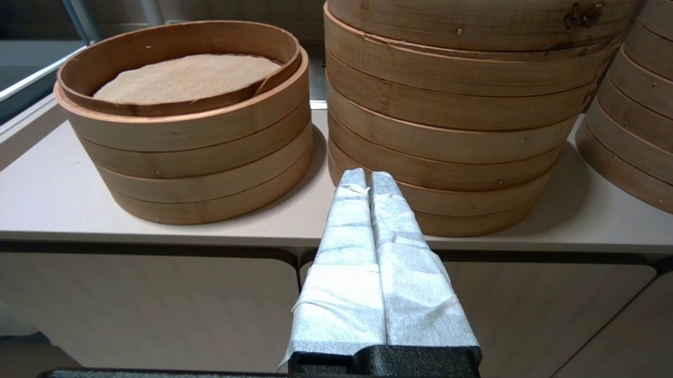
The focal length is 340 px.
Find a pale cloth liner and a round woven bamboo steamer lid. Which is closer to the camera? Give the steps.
Pale cloth liner: at (204, 75), depth ≈ 45.6 cm
Round woven bamboo steamer lid: at (515, 25), depth ≈ 23.0 cm
Compare the depths: 23.0 < 45.6
Answer: round woven bamboo steamer lid
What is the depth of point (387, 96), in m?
0.29
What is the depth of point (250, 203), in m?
0.40
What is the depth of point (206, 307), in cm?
48.5
